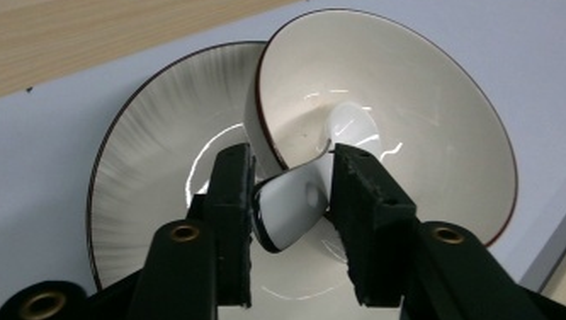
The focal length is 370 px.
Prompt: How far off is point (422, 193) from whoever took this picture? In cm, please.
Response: About 18.4 cm from the camera.

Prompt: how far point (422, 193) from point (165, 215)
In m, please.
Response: Roughly 0.122 m in a straight line.

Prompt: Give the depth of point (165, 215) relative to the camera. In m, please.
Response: Maybe 0.164 m.

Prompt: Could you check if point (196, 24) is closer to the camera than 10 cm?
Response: nope

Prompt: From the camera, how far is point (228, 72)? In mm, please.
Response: Somewhere near 195 mm.

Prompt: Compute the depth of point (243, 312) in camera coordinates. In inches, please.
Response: Roughly 6.2 in.

